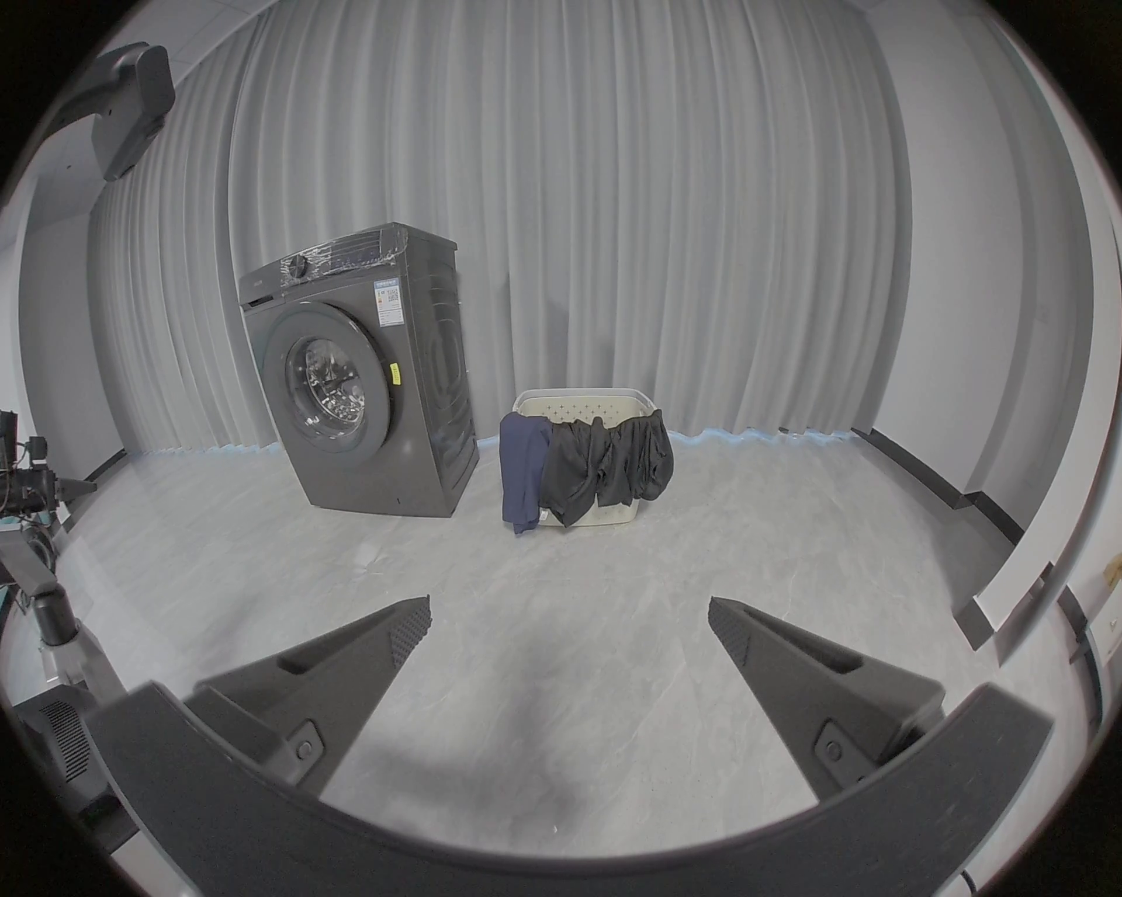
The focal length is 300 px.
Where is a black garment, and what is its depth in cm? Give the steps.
Pixel: (602, 465)
Edges: (542, 477), (672, 458)
Apparent span = √((672 − 542)² + (477 − 458)²) = 131 px
Physical span ≈ 32.4 cm
Depth = focal length × physical span ÷ apparent span = 300 × 32.4 ÷ 131 = 74.2 cm
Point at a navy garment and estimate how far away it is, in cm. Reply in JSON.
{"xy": [523, 437], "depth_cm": 71.7}
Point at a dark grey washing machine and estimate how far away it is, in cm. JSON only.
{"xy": [352, 322], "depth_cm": 59.7}
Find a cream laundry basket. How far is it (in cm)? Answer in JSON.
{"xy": [563, 406], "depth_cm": 97.2}
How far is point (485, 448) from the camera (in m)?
1.35
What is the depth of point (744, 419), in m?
1.34
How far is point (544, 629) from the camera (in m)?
0.62
